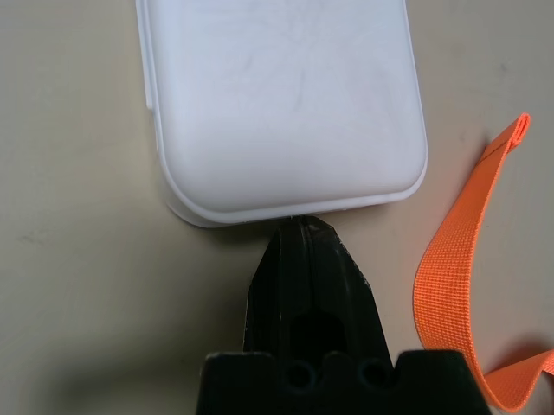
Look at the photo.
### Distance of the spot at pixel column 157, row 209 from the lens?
around 0.111 m

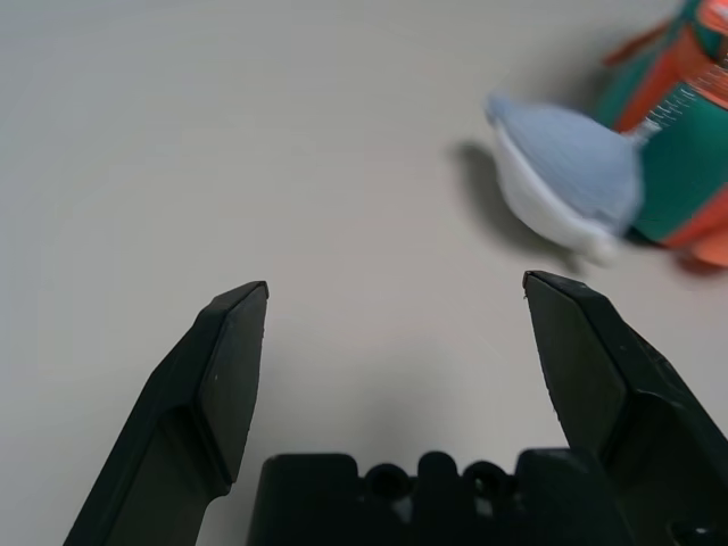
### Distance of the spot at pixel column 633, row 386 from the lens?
around 0.077 m

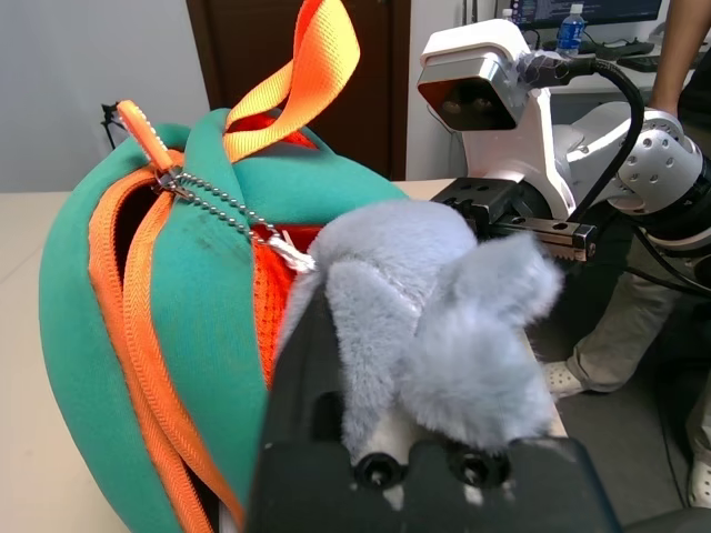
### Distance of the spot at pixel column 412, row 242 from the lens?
around 0.099 m

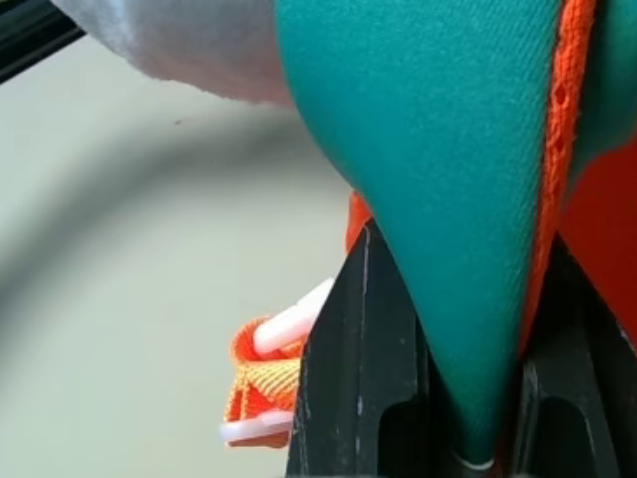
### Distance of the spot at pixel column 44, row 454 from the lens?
around 0.341 m

